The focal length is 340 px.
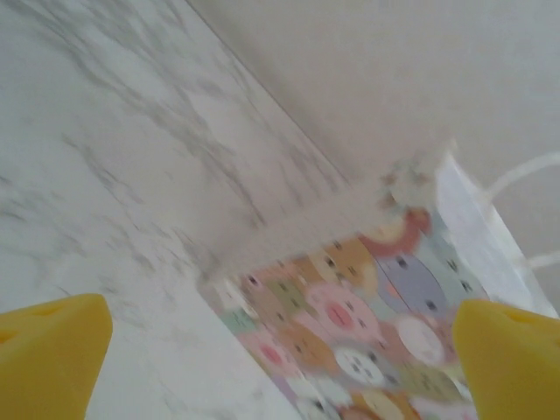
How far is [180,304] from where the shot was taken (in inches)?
13.77

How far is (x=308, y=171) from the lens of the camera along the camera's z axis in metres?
0.597

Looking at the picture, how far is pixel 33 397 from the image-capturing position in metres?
0.068

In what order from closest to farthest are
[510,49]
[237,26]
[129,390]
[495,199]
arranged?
[129,390] < [510,49] < [237,26] < [495,199]

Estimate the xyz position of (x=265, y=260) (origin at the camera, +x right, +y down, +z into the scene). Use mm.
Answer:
(-11, 45, 302)

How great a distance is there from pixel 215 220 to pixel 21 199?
196 mm

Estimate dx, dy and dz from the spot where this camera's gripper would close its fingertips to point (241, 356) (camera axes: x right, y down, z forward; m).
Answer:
(-0.043, 0.134, 0.282)

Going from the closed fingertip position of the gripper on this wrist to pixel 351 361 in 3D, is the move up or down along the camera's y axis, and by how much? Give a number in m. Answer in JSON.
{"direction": "down", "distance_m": 0.104}

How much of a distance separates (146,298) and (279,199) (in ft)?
0.823

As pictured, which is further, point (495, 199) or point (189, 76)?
point (495, 199)

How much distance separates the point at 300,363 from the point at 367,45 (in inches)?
18.02

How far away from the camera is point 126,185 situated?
355mm

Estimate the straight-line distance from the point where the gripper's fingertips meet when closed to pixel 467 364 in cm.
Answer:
5.0

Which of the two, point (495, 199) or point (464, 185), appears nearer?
point (464, 185)

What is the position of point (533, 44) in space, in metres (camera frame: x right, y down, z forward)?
(0.341, -0.220, 0.451)

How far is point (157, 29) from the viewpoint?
465 millimetres

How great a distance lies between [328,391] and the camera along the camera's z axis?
1.133ft

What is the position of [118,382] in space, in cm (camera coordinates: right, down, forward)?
(-13.6, 14.7, 28.7)

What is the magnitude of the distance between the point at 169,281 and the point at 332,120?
1.385ft

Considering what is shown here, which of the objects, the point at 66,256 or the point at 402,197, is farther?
the point at 66,256

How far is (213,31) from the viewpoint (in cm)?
55.3

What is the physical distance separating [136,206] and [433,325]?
294 mm

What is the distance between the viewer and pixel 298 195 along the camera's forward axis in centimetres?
55.3

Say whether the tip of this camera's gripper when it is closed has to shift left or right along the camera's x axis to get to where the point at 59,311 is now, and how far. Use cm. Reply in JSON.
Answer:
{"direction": "left", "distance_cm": 5.2}

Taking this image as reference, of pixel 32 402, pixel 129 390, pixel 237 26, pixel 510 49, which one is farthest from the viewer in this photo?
pixel 237 26

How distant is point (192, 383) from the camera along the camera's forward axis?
0.330m

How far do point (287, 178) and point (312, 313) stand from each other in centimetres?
29.4
